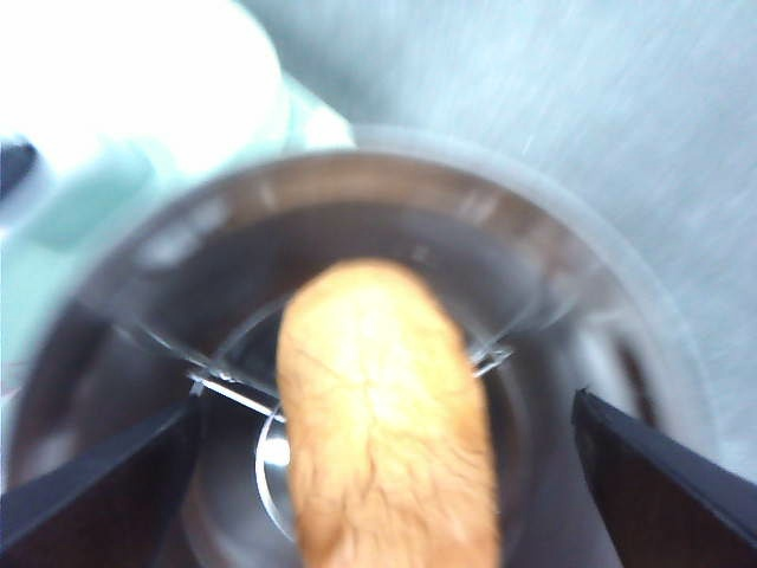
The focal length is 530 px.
Measured at the fingertips, my distance to the orange-brown potato is 0.2 centimetres.
